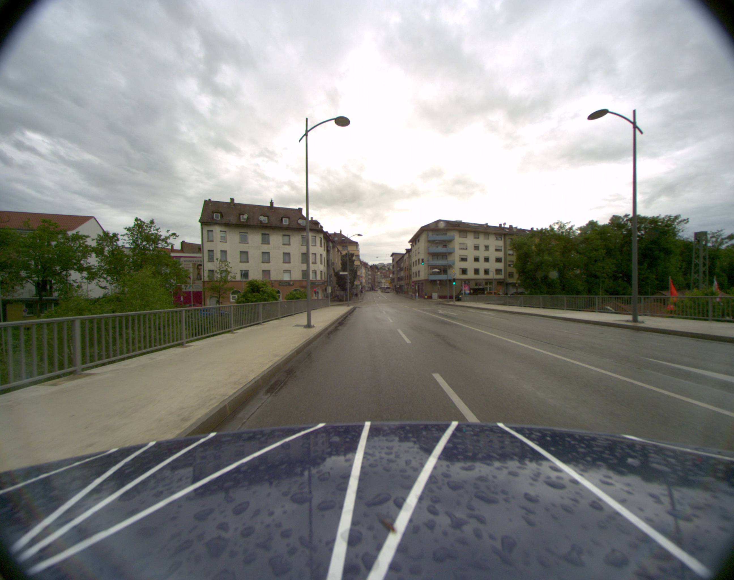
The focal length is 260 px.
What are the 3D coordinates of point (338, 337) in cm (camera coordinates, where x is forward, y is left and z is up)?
(983, 114, -170)

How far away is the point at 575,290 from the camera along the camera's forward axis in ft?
147

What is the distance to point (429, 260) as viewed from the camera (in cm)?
5965

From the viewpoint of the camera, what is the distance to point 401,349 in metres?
9.63

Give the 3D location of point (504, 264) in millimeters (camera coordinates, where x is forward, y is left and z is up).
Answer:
(65594, -34551, 7100)

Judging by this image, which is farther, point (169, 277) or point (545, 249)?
point (545, 249)

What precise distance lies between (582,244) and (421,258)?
3058 centimetres

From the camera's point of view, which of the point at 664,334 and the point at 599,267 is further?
the point at 599,267

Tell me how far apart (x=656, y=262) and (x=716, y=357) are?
65087mm

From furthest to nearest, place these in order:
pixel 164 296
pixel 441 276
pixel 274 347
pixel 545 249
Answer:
pixel 441 276 > pixel 545 249 > pixel 164 296 > pixel 274 347

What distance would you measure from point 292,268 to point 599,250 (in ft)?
179

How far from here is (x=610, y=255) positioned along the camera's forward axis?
5492cm

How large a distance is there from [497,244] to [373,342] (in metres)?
63.9

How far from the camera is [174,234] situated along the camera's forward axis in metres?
30.4

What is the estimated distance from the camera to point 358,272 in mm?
66931

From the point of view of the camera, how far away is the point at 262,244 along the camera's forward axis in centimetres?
4372

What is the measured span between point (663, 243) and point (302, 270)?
70864 millimetres

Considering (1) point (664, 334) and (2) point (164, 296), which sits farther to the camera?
(2) point (164, 296)

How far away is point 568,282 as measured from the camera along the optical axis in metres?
45.4

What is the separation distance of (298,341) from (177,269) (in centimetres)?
2947

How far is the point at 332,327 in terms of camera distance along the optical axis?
12.3 m

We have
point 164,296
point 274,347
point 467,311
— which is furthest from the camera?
point 467,311

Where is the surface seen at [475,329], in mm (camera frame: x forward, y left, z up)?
(14184, -5877, -2011)
